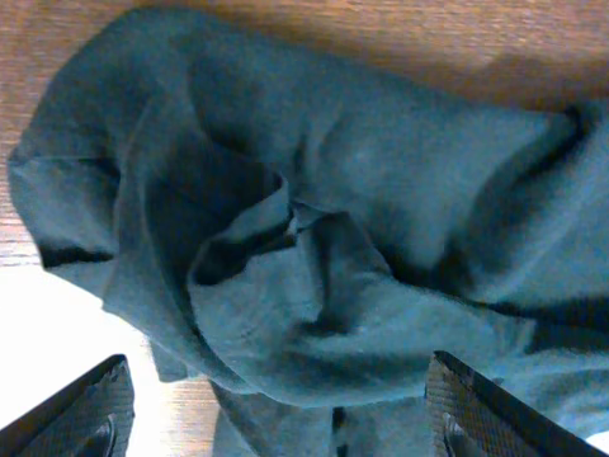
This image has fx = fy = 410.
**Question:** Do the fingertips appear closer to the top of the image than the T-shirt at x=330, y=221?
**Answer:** no

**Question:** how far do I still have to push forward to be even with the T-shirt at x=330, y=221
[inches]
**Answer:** 3.8 inches

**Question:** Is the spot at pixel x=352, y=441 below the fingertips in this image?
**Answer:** yes

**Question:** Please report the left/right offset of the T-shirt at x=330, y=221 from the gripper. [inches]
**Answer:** right by 0.8 inches

